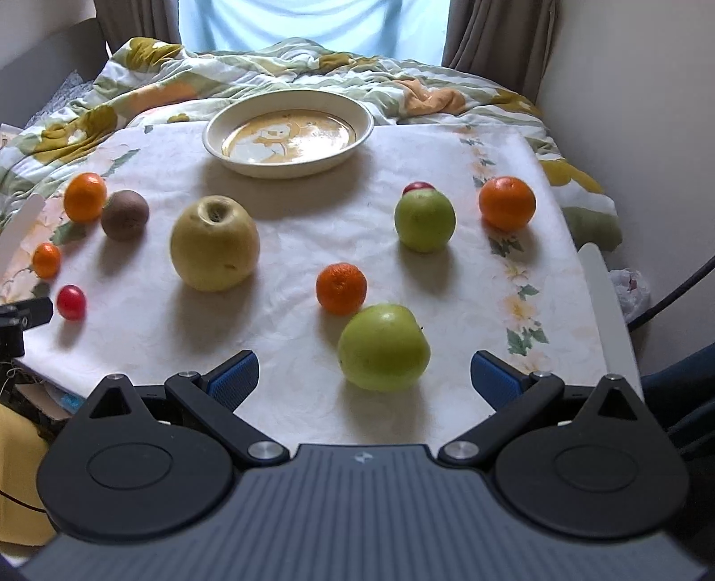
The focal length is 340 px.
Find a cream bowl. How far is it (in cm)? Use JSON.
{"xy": [348, 111], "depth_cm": 38.7}
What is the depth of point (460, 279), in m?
0.26
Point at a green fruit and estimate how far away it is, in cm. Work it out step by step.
Position in the image: (425, 221)
Edges: (421, 189), (428, 252)
Apparent span = √((428 - 421)² + (252 - 189)²) = 63 px
True span ≈ 5.1 cm
Distance from the camera = focal length × true span / apparent span = 340 × 5.1 / 63 = 27.5 cm
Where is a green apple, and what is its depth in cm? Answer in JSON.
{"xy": [383, 347], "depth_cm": 17.6}
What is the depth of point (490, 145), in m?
0.41
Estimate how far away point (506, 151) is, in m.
0.39
